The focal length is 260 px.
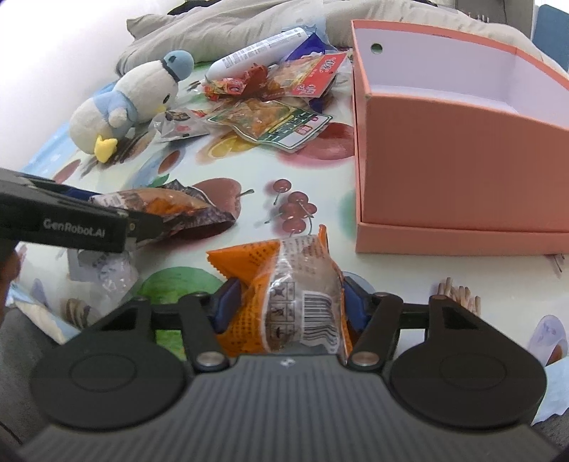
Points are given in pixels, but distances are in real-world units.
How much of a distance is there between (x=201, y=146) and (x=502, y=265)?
0.359m

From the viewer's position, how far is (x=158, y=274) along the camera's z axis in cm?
19.5

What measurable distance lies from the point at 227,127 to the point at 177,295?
0.258 metres

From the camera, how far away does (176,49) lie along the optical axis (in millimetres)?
598

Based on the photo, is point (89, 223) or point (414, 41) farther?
point (414, 41)

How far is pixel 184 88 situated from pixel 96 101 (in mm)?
241

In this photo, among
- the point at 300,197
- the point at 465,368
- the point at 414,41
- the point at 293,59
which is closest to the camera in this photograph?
the point at 465,368

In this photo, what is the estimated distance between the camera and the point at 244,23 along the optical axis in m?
0.570

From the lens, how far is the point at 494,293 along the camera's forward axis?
0.471 feet

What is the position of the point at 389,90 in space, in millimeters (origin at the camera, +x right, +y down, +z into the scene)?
(163, -209, 369)

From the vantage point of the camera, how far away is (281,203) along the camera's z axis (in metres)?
0.236

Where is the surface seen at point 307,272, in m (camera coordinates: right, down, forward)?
(0.009, 0.025, 0.122)

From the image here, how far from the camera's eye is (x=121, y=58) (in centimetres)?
69.0

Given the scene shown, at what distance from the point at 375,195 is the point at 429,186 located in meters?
0.032

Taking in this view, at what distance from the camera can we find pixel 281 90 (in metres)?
0.362

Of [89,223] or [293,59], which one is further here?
[293,59]

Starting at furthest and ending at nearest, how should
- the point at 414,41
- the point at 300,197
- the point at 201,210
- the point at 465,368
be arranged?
the point at 414,41 → the point at 300,197 → the point at 201,210 → the point at 465,368

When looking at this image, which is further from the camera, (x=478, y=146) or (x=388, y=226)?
(x=388, y=226)

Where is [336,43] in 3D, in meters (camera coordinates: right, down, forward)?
(0.126, -0.456, 0.565)

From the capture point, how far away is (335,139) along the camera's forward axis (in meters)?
0.294

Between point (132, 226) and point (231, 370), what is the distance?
132 millimetres

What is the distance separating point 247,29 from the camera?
1.833 ft

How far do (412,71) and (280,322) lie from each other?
0.429 m
